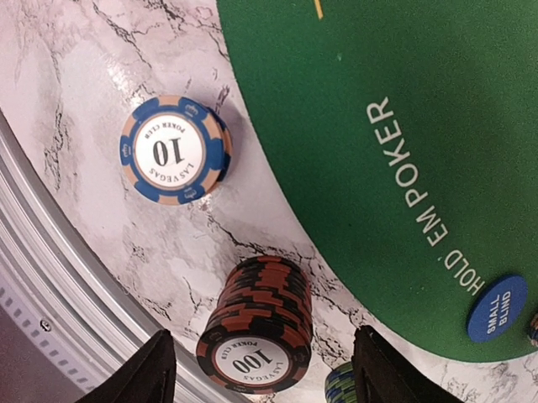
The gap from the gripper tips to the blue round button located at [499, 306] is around 14.2 cm.
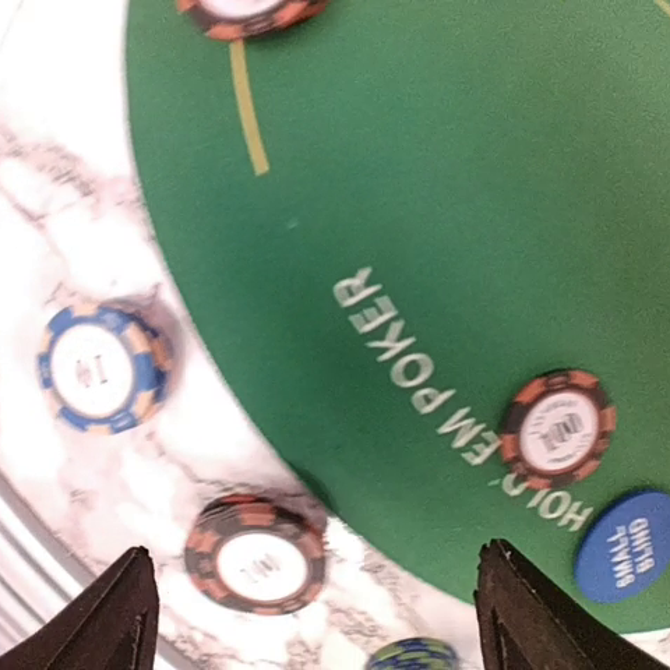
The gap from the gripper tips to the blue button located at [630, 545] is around 12.6 cm.
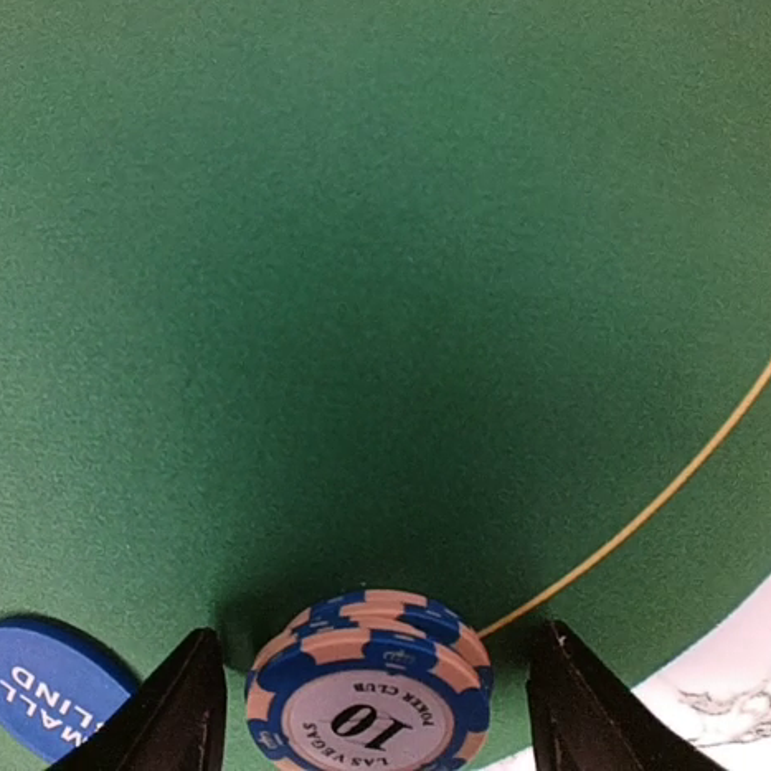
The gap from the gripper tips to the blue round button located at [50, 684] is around 7.2 cm.
